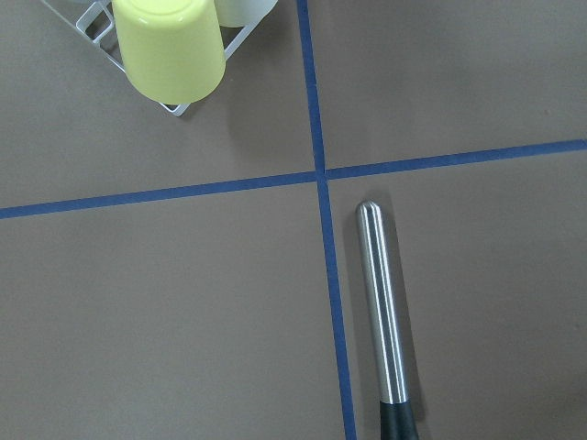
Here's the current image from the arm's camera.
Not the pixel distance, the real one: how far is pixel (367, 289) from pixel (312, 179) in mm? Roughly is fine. around 111 millimeters
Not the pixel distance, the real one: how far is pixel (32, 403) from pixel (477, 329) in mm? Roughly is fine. around 417 millimeters
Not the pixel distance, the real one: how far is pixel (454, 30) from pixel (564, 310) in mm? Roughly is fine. around 267 millimeters
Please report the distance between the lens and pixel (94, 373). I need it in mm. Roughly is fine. around 398 millimeters
